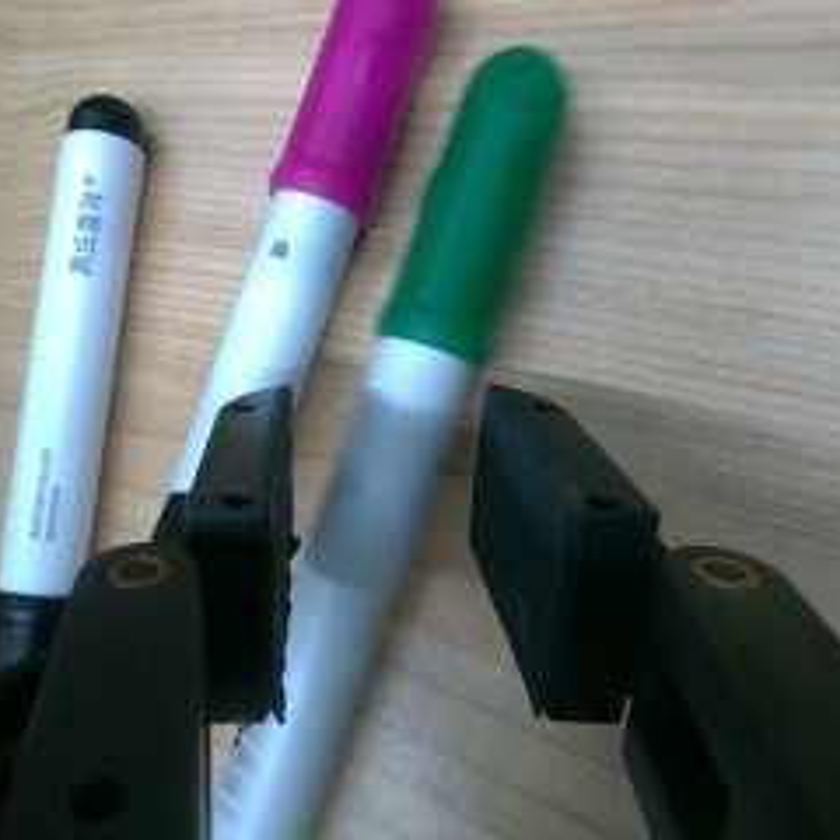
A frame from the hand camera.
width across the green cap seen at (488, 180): 1.5 centimeters
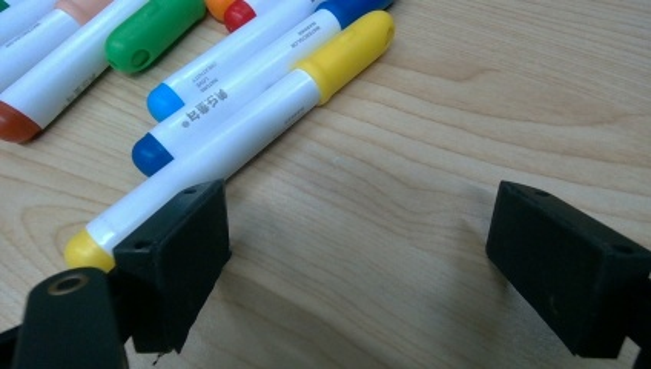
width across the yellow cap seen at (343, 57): 1.5 centimeters
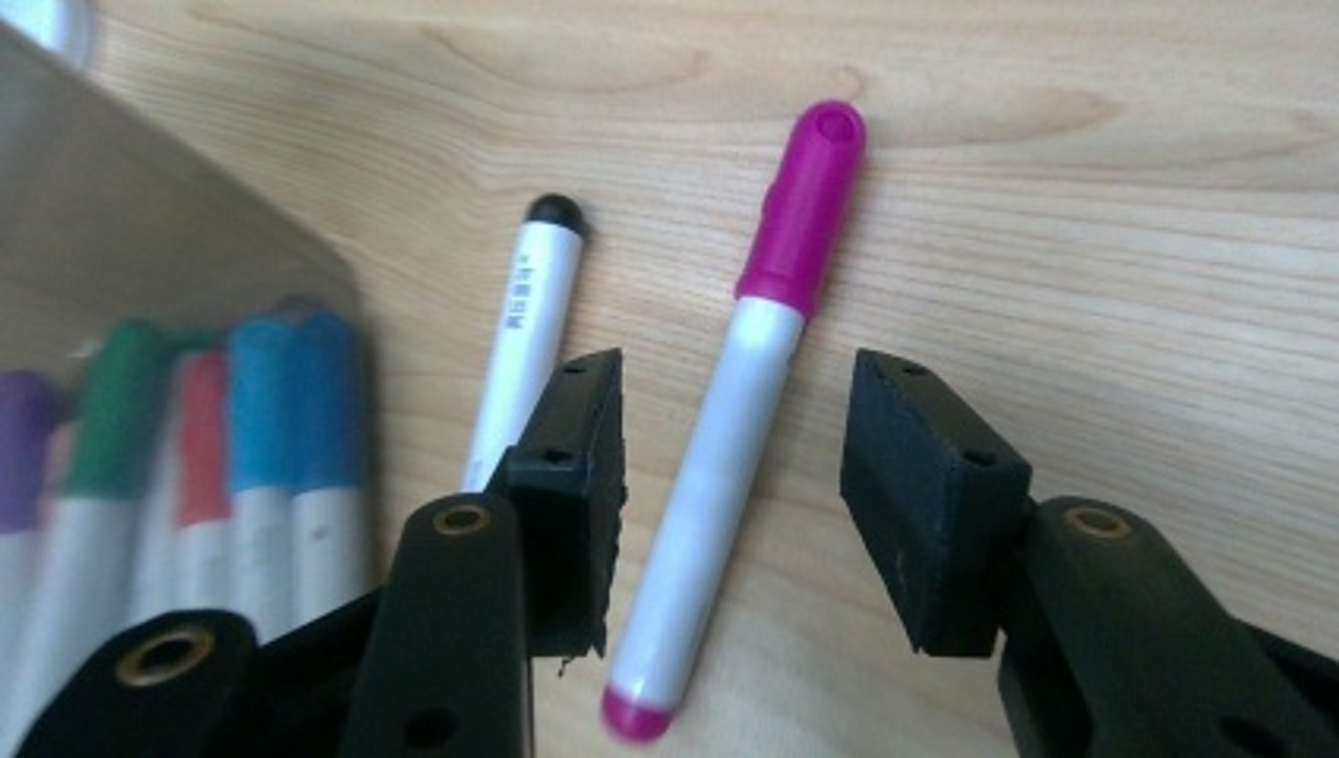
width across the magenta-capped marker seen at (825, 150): 1.6 centimeters
